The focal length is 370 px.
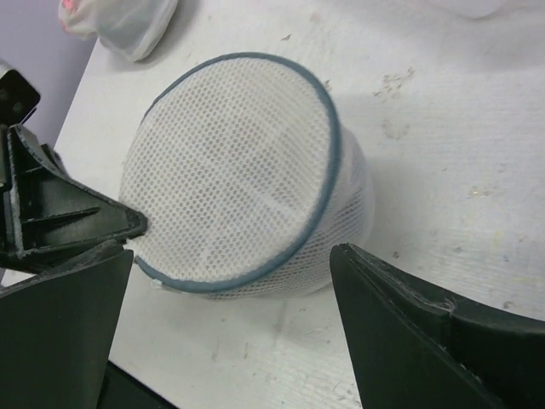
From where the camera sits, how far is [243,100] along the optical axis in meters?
0.236

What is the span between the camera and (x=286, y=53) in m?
0.430

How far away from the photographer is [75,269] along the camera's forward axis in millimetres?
101

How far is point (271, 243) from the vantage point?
0.683ft

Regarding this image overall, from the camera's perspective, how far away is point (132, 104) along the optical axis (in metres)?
0.556

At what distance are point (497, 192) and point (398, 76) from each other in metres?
0.136

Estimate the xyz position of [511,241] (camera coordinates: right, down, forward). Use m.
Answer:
(0.164, 0.026, 0.271)

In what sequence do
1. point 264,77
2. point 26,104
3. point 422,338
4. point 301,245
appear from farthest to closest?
point 26,104
point 264,77
point 301,245
point 422,338

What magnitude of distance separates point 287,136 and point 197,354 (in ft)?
0.836

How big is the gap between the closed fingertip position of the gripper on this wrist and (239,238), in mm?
69

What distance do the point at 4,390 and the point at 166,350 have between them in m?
0.345

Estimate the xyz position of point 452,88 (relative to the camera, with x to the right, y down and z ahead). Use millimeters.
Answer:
(150, -98, 324)

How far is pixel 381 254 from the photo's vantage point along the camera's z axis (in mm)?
310

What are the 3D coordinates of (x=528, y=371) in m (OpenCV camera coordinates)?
(0.037, 0.024, 0.056)

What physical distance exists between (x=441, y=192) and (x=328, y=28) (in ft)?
0.735

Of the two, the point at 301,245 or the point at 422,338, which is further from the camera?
the point at 301,245

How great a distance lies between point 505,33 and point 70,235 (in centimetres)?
37.2

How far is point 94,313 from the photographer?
109 mm

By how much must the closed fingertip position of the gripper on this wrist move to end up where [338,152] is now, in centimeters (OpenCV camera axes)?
(5.3, -4.6, 5.2)

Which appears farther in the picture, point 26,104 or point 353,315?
point 26,104

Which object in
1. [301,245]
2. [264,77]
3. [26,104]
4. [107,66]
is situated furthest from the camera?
[107,66]

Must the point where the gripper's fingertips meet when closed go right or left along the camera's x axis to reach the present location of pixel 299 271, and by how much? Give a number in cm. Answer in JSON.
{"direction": "right", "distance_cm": 3.3}

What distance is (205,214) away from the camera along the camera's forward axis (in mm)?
233

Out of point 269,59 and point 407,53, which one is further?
point 407,53

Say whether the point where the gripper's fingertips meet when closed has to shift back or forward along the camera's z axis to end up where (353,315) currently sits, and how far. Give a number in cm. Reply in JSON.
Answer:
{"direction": "back", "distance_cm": 2.3}

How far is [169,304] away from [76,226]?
18.8cm

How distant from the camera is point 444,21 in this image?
1.135 ft
